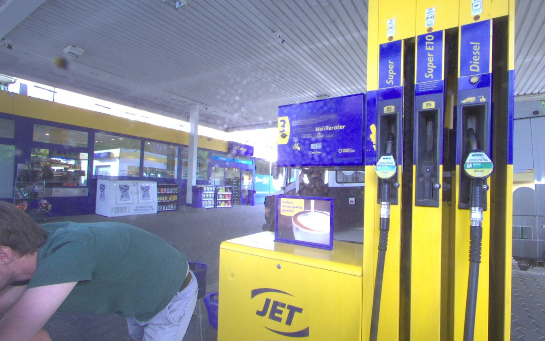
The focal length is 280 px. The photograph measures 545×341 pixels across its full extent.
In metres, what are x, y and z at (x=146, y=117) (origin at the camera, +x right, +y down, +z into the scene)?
(-23.25, -10.33, 51.33)

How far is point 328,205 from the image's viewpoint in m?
5.88

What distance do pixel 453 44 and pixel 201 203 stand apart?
11802 mm

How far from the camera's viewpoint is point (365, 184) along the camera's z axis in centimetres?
144

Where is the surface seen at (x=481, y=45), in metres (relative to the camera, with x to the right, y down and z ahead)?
(0.76, -0.46, 1.02)

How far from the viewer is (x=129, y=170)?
615 inches

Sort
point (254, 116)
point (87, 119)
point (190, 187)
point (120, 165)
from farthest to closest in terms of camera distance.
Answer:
point (120, 165) > point (254, 116) > point (190, 187) > point (87, 119)

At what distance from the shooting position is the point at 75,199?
933cm

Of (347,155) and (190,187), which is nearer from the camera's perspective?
(347,155)

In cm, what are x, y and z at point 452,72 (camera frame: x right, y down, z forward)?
(79, -44, 123)

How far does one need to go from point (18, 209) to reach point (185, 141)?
677 cm

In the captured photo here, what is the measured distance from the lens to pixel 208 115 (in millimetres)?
14578

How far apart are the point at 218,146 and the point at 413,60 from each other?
14.1 metres

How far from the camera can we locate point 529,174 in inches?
41.7

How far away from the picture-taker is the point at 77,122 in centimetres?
926

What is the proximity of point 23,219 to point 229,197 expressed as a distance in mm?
8818

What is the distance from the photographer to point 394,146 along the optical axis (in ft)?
4.44

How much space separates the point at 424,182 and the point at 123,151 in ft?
55.8

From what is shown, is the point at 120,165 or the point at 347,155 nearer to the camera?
the point at 347,155

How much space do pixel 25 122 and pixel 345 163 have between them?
407 inches

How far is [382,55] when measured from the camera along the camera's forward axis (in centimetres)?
116

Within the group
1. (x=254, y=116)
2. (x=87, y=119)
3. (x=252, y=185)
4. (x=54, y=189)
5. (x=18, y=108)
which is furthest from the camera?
(x=252, y=185)

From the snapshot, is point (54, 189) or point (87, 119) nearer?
point (54, 189)
